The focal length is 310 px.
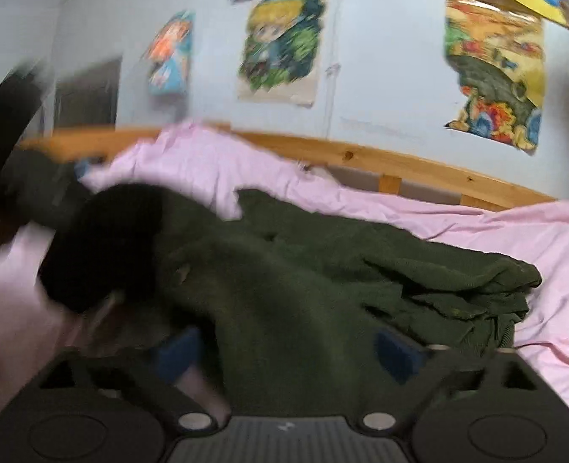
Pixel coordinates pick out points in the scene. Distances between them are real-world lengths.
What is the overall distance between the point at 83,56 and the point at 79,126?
47.8 centimetres

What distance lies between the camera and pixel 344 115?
2.582 ft

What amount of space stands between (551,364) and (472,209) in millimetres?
416

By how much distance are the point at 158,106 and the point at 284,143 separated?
2.247 feet

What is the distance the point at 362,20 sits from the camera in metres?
0.695

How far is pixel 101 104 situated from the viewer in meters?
1.407

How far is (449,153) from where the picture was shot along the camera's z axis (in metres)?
0.668

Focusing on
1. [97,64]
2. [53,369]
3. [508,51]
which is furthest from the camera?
[97,64]

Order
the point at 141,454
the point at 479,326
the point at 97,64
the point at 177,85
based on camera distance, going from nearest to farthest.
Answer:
the point at 141,454
the point at 479,326
the point at 177,85
the point at 97,64

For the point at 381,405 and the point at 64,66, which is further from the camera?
the point at 64,66

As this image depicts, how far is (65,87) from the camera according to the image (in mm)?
1667

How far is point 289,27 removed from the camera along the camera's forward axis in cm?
80.3

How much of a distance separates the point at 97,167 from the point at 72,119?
1.497 metres

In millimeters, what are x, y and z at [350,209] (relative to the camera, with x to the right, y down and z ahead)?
(138, -47, 648)

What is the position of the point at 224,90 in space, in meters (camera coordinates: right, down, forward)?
(-0.202, -0.473, 0.969)

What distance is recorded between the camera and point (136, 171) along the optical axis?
61.1 centimetres

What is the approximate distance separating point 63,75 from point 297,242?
7.724 ft

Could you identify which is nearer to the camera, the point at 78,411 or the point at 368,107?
the point at 78,411

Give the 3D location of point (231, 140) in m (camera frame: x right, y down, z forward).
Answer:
(-0.132, -0.226, 0.753)

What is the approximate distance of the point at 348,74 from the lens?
75.4 centimetres

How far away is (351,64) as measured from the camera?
744mm

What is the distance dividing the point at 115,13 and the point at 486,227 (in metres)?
1.930
